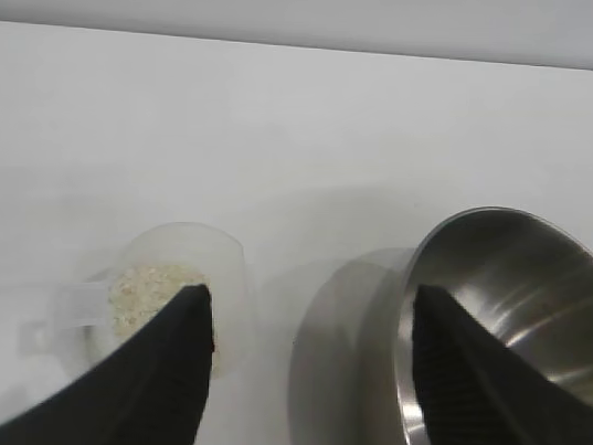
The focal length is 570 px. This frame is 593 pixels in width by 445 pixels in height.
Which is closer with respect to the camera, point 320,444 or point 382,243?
point 320,444

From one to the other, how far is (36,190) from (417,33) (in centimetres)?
36.5

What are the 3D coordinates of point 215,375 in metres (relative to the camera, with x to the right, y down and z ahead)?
(-0.043, 0.083, 0.315)

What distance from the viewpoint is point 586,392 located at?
367 mm

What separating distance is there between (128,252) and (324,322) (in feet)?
0.425

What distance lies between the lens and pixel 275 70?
459mm

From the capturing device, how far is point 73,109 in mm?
359

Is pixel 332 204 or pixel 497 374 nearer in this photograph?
pixel 497 374

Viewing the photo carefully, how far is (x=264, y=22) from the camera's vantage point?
1.503ft

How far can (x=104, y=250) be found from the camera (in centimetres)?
32.7

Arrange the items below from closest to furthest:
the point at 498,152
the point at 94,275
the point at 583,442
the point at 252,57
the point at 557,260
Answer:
1. the point at 583,442
2. the point at 94,275
3. the point at 557,260
4. the point at 252,57
5. the point at 498,152

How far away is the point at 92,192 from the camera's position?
0.340 metres

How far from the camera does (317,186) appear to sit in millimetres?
422

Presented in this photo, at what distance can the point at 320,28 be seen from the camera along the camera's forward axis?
0.483 meters

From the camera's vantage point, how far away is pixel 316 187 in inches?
16.57

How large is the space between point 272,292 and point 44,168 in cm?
15.3

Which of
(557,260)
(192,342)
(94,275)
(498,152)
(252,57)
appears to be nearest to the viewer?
(192,342)

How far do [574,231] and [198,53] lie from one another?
1.194 feet

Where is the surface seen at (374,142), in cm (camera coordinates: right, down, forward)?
(6.6, -6.7, 47.1)

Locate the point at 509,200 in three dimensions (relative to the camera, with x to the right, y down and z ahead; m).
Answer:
(0.190, -0.020, 0.502)

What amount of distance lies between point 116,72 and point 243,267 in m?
0.159

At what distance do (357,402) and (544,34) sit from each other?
44.3 cm
